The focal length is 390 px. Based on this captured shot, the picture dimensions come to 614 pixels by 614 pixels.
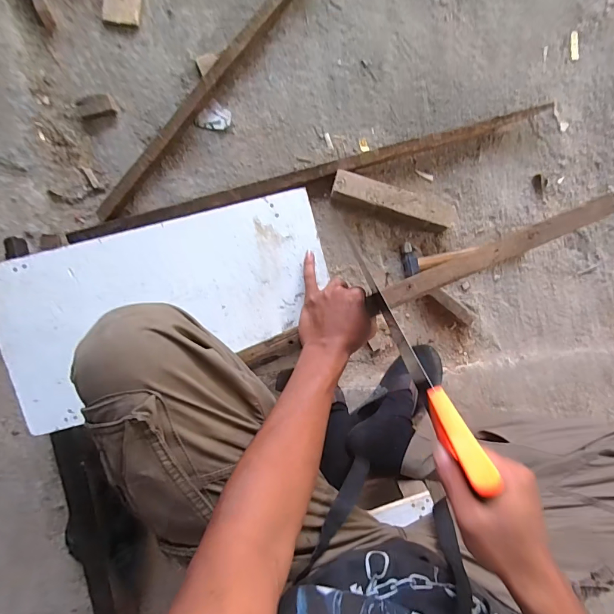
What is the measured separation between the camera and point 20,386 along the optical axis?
0.532 metres

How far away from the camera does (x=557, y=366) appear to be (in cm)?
74.7

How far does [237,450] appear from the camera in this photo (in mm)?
358

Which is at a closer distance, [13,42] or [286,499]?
[286,499]

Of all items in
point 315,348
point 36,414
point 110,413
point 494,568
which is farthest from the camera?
point 36,414

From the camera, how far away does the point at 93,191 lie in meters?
0.825

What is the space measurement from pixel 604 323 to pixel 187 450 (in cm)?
84.9

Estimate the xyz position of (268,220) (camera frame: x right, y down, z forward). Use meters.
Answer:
(-0.046, -0.108, 0.535)

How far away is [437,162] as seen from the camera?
79.5 centimetres

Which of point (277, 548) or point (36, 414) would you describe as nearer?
point (277, 548)

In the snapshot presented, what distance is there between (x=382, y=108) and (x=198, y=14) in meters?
0.384

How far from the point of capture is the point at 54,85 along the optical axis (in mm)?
828

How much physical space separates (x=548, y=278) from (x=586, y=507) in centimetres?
48.2

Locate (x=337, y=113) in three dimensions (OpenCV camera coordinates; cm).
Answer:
(6.7, -37.0, 80.8)

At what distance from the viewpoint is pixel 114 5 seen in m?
0.817

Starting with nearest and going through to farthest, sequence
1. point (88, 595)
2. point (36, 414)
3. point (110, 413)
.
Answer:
point (110, 413) < point (36, 414) < point (88, 595)

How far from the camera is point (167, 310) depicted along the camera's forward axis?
371mm

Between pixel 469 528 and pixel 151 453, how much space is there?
10.32 inches

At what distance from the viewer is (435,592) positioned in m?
0.353

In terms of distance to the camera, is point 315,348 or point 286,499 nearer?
point 286,499

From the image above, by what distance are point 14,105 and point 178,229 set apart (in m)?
0.508

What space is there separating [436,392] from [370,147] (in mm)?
611

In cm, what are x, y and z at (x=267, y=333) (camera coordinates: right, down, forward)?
(-5.0, 4.0, 52.9)
